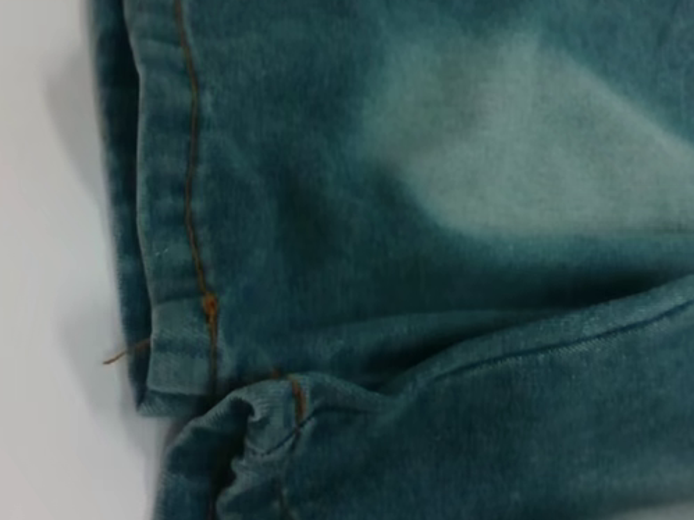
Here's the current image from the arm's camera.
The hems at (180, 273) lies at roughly 21.4 centimeters from the camera.
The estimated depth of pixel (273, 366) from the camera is 21.0 centimeters.
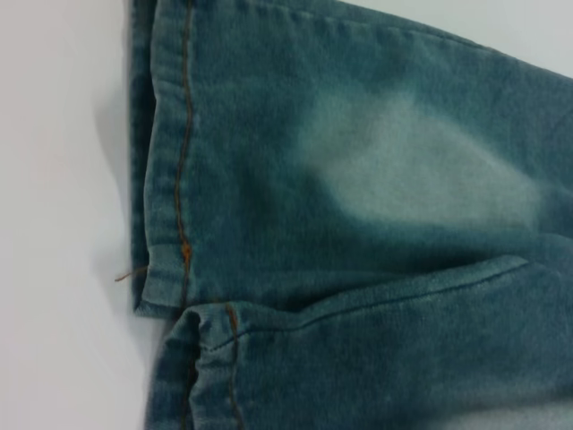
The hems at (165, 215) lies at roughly 22.3 centimeters from the camera.
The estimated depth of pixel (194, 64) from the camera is 25.8 centimeters.
